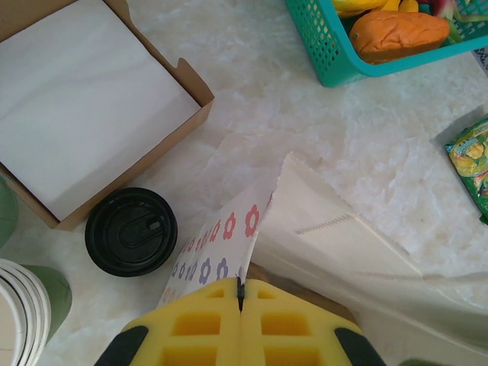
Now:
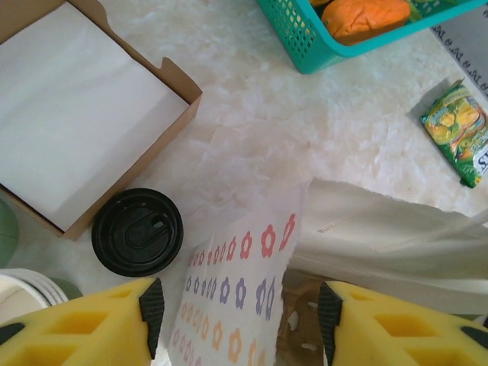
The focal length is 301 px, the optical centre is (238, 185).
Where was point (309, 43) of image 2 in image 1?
[334, 57]
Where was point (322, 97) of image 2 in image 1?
[341, 113]
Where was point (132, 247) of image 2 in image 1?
[124, 245]
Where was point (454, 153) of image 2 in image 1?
[477, 188]
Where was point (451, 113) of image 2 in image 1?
[480, 144]
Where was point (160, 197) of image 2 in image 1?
[158, 200]
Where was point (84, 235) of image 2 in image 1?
[79, 227]
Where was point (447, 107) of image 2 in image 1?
[476, 138]
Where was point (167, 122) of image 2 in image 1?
[176, 123]
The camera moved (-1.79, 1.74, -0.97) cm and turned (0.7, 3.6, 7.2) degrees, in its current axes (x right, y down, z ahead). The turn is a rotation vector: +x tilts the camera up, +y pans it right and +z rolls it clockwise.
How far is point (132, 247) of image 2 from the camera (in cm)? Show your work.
Match in image 1: (124, 245)
Lens distortion: small
Without the rotation = (124, 245) rotated by (-0.7, -3.6, -7.2) degrees = (111, 266)
Disparity in x = 111 - 132 = -21 px
Pixels from centre = 111 - 238 = -127 px
Depth = (focal length * move right - pixels from centre * move ahead) / disparity = (301 * (-1.79) - (-127) * (-0.97)) / (-21) = (-538.79 - 123.19) / (-21) = -661.98 / (-21) = 31.5 cm
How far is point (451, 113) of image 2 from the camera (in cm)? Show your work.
Match in image 1: (480, 144)
Lens distortion: small
Without the rotation = (480, 144) rotated by (-0.7, -3.6, -7.2) degrees = (444, 122)
Disparity in y = 122 - 113 = 9 px, too small to triangulate
Estimated depth: about 48.0 cm
